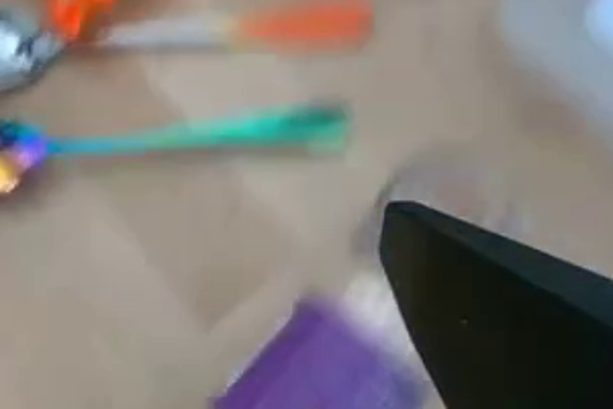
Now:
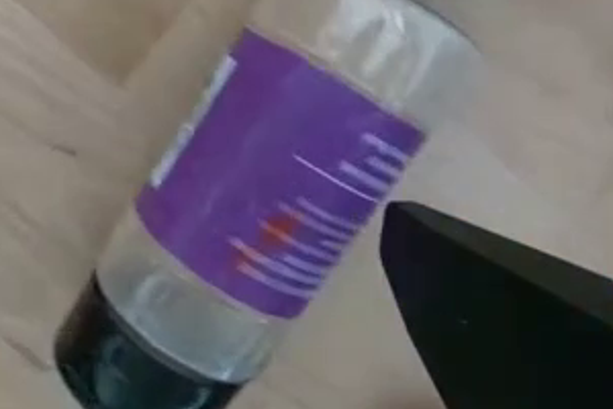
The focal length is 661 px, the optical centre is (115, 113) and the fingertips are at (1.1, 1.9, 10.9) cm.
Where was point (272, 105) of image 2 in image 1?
[313, 346]
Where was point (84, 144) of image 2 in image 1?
[175, 366]
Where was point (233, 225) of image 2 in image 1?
out of view
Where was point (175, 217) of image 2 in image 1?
out of view
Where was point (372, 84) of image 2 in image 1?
[380, 342]
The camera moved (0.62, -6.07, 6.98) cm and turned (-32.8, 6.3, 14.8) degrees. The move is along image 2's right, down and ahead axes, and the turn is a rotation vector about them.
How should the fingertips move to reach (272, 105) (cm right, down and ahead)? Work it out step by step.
Same point in image 1: (313, 346)
Lens distortion: small
Without the rotation = (313, 346) rotated by (32.8, -6.3, -14.8) degrees = (235, -89)
Parallax in y = -89 - 105 = -194 px
Pixels from centre = -89 - 113 = -202 px
Depth = (focal length · move down - pixels from centre · move ahead) / parallax = (661 · (-6.07) - (-202) · 6.98) / (-194) = (-4012.27 - (-1409.96)) / (-194) = -2602.31 / (-194) = 13.4 cm
Right of the camera = (x - centre x) · depth / focal length = (272 - 115) · 13.4 / 661 = 3.2 cm
Down from the camera = (y - centre y) · depth / focal length = (105 - 113) · 13.4 / 661 = -0.2 cm
Offset = (right, down, depth) - fingertips = (3.2, -0.2, 13.4) - (1.1, 1.9, 10.9) = (2.1, -2.1, 2.5) cm
Between the fingers? no
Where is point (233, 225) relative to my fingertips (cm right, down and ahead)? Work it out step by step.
Same point in image 1: out of view, so can't triangulate
Estimated depth ≈ 13.6 cm
Right of the camera = (x - centre x) · depth / focal length = (233 - 115) · 13.6 / 661 = 2.4 cm
Down from the camera = (y - centre y) · depth / focal length = (225 - 113) · 13.6 / 661 = 2.3 cm
Offset = (right, down, depth) - fingertips = (2.4, 2.3, 13.6) - (1.1, 1.9, 10.9) = (1.3, 0.4, 2.7) cm
Between the fingers? no
